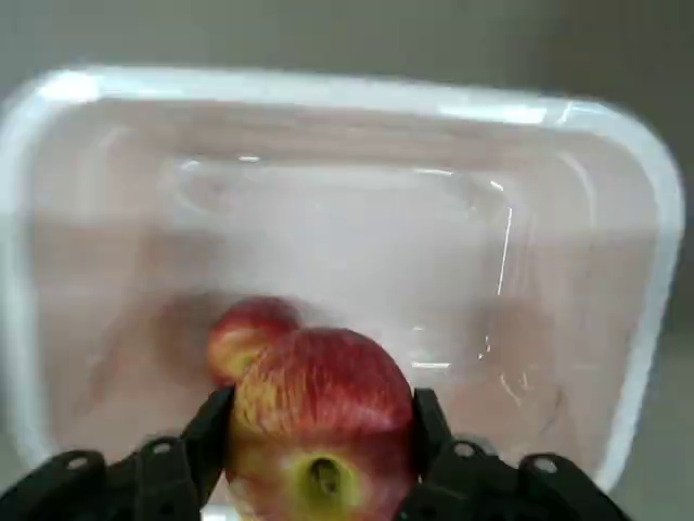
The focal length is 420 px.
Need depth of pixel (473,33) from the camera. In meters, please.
0.32 meters
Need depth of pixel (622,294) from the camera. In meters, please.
0.23 meters
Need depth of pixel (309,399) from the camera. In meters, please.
0.12 meters
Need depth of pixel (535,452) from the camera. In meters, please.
0.28 meters
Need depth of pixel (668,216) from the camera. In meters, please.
0.20 meters
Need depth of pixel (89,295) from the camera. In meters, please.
0.25 meters
